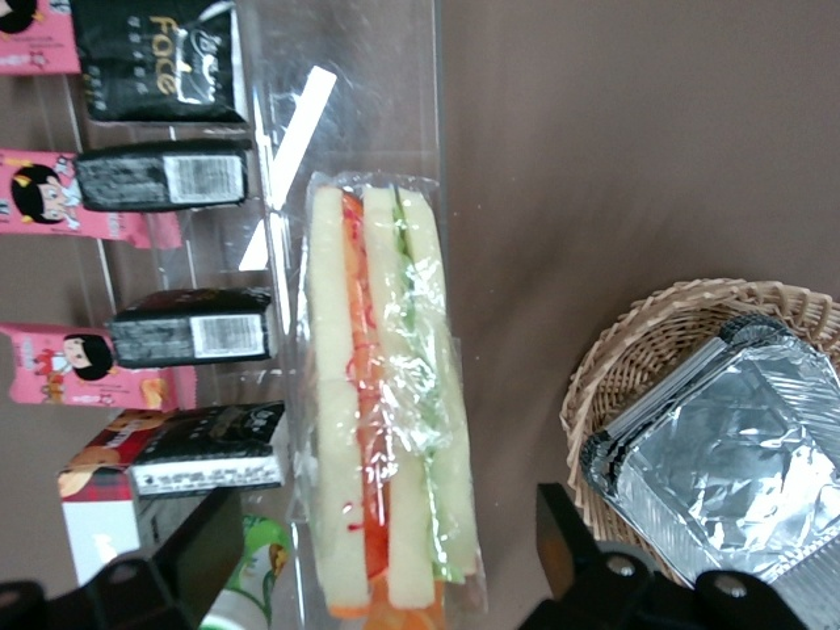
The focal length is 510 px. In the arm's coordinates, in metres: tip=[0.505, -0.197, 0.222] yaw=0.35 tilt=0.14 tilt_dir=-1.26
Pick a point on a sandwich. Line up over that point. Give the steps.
Sandwich: at (383, 406)
Going straight down, the gripper lands at: (394, 489)
Offset right in the picture ≈ -0.003 m
Offset up in the picture ≈ 0.024 m
Picture right, in the arm's axes = (cos(yaw), sin(yaw)) = (cos(0.35), sin(0.35)) = (0.939, 0.343)
Picture up, in the arm's axes = (-sin(yaw), cos(yaw)) = (-0.343, 0.939)
Move = offset right * picture right + offset up * picture up = -0.003 * (0.939, 0.343) + 0.024 * (-0.343, 0.939) = (-0.011, 0.022) m
New position = tip + move = (0.505, -0.197) + (-0.011, 0.022) = (0.494, -0.175) m
Distance to move = sqrt((-0.011)^2 + 0.022^2) = 0.025 m
Lined up already (within 0.02 m)? 0.025 >= 0.02, so no
